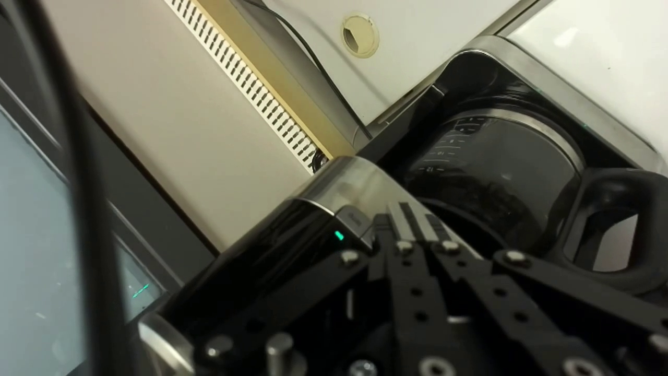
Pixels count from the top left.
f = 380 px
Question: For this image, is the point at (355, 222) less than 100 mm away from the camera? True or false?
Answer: False.

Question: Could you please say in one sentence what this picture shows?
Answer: It shows a black gripper reaching toward a black and silver coffee maker with a glass carafe, seen at a tilted angle.

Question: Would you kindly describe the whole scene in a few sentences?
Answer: A dark mechanical gripper is in front of a black and silver coffee maker, which has a small green light lit and a glass carafe with a black handle. Behind it are pale surfaces, a slotted white strip and a round cable opening. On the left, a dark cable crosses in front of what looks like a dark-framed screen or panel.

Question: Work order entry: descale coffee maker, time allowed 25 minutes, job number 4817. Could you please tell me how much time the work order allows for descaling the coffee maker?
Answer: 25 minutes

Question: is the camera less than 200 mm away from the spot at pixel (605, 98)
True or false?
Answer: False.

